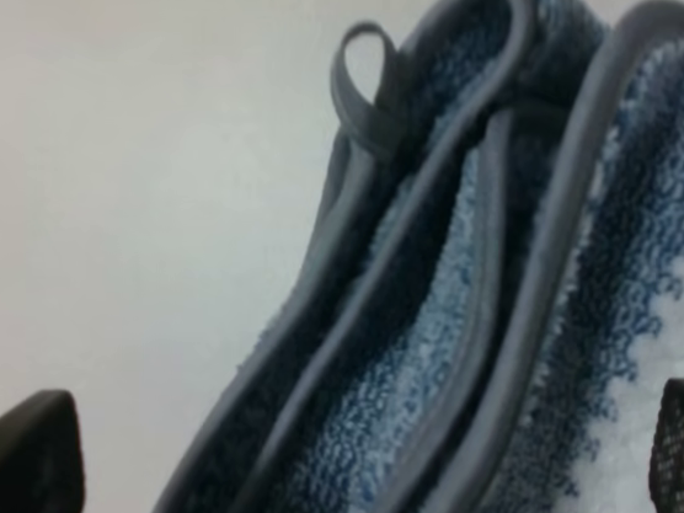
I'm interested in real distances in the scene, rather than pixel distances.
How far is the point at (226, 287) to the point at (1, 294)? They're about 84 millimeters apart.
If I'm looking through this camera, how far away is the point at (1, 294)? 261 millimeters.
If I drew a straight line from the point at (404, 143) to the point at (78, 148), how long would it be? I get 118 millimeters.
